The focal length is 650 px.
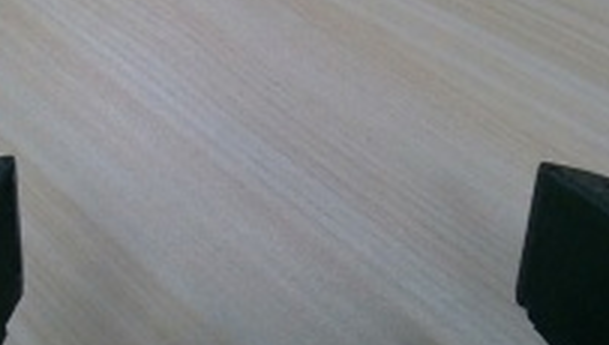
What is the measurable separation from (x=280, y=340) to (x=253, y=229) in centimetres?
2.3

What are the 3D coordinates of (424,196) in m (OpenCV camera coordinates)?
(0.024, 0.005, 0.142)

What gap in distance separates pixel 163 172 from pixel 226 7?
5.1 centimetres

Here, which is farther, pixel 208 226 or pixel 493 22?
pixel 493 22

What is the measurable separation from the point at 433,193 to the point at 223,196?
0.145 feet

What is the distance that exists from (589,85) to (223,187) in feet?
0.29

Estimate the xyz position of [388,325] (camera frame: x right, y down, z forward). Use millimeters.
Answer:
(15, 29, 127)

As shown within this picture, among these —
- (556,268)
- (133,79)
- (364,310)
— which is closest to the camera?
(556,268)

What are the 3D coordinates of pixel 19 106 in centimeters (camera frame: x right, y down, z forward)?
(-6.7, -1.5, 14.5)

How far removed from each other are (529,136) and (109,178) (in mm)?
93

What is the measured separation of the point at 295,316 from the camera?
0.414ft

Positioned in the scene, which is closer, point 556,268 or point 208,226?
point 556,268

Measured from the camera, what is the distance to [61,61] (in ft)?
0.50

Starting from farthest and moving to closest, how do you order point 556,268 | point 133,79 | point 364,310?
point 133,79 → point 364,310 → point 556,268

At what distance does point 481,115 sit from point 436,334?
0.05m

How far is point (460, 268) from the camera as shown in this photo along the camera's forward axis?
0.14 metres

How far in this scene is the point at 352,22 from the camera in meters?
0.17

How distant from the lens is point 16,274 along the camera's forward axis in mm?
90

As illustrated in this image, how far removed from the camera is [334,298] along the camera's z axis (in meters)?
0.13

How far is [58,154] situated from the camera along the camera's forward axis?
13.9 centimetres

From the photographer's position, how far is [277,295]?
12.8 centimetres

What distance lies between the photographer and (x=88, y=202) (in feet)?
0.44

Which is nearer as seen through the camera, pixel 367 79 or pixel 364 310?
pixel 364 310
